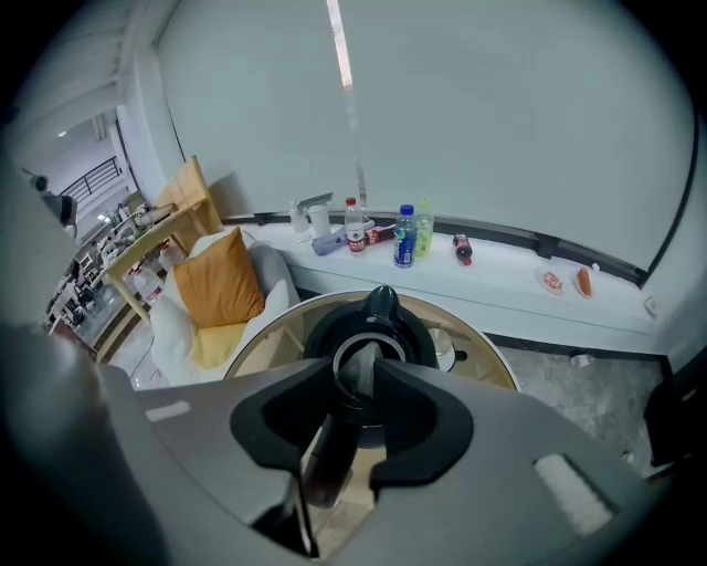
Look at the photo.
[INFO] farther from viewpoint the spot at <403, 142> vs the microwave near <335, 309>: not in view
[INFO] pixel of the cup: <443, 346>
